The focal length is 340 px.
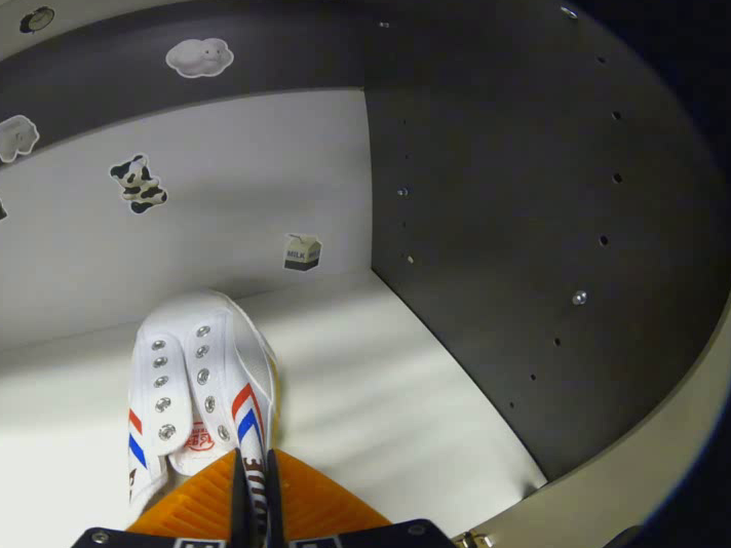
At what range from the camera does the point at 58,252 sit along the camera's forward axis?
0.182 m

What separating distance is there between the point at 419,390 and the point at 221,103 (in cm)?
28.0

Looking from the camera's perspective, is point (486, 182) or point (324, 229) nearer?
point (486, 182)

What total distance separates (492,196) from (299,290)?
0.697ft

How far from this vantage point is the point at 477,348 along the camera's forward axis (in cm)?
21.8

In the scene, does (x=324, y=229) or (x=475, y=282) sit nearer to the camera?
(x=475, y=282)

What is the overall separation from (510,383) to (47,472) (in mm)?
325

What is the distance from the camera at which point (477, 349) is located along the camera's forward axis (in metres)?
0.219

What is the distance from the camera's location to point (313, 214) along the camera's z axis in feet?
0.959

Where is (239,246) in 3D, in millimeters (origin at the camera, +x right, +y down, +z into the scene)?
(-110, -29, 273)

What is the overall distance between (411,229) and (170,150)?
20.2 cm

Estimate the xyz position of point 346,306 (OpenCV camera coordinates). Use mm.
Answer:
(-17, 33, 299)

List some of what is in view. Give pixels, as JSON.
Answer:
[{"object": "white shoe", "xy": [197, 382]}]

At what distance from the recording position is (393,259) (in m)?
0.307

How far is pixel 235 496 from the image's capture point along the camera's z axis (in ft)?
0.276

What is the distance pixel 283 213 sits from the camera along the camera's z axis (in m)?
0.277

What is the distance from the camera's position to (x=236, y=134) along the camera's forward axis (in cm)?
22.0
